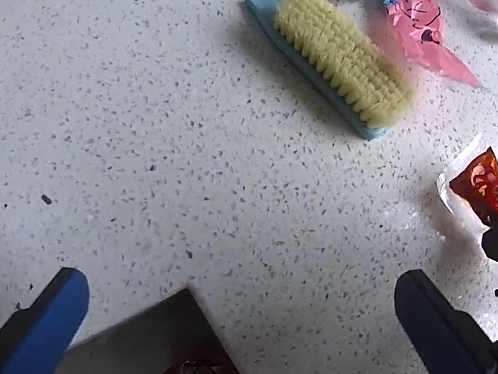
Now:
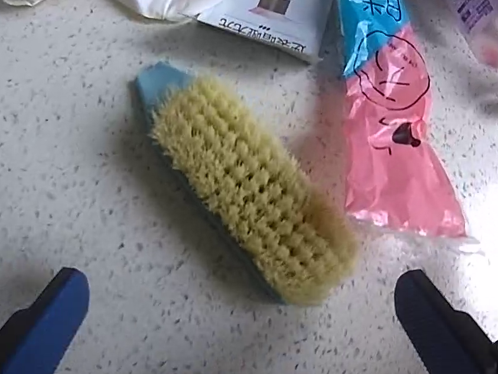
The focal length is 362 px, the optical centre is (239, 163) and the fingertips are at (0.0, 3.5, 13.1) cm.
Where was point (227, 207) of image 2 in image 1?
[333, 58]
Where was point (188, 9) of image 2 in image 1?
out of view
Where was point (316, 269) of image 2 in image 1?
[392, 99]
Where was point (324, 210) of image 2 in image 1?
[390, 67]
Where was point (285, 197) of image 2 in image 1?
[366, 56]
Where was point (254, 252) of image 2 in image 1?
[353, 86]
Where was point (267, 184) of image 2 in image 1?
[355, 48]
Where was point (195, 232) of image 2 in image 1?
[302, 91]
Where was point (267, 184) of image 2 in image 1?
[354, 48]
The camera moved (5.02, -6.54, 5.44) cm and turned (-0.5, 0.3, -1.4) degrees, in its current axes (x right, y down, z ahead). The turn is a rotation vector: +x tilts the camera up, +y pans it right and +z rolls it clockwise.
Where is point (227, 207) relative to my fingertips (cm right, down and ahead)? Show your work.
Same point in image 1: (333, 58)
Lens distortion: small
Corrected for the turn = (333, 58) rotated by (0.5, -0.3, 1.4) degrees = (334, 57)
Disparity in y = 57 - 207 = -150 px
Pixels from centre = 57 - 163 = -106 px
Depth = (focal length * move down - pixels from centre * move ahead) / disparity = (362 * (-6.54) - (-106) * 5.44) / (-150) = (-2367.48 - (-576.64)) / (-150) = -1790.84 / (-150) = 11.9 cm
Right of the camera = (x - centre x) * depth / focal length = (227 - 239) * 11.9 / 362 = -0.4 cm
Down from the camera = (y - centre y) * depth / focal length = (207 - 163) * 11.9 / 362 = 1.4 cm
Offset = (right, down, depth) - fingertips = (-0.4, 1.4, 11.9) - (0.0, 3.5, 13.1) = (-0.4, -2.1, -1.2) cm
Between the fingers? no
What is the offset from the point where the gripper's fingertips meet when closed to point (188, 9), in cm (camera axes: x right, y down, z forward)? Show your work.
Same point in image 1: out of view, so can't triangulate
Depth by eye ≈ 15.9 cm
Right of the camera ≈ -2.4 cm
Down from the camera ≈ -7.3 cm
Offset = (right, down, depth) - fingertips = (-2.4, -7.3, 15.9) - (0.0, 3.5, 13.1) = (-2.4, -10.8, 2.8) cm
Between the fingers? no
